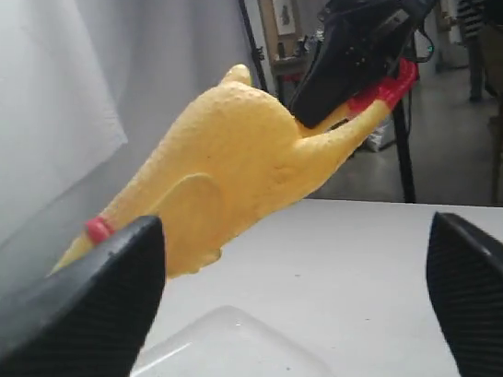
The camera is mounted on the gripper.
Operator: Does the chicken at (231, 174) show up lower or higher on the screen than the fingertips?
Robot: In the picture, the chicken at (231, 174) appears higher than the fingertips.
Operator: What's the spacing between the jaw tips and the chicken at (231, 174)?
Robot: 0.145 m in a straight line.
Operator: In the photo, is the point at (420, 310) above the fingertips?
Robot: No.
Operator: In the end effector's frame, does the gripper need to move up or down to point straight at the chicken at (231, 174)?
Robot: It's down.
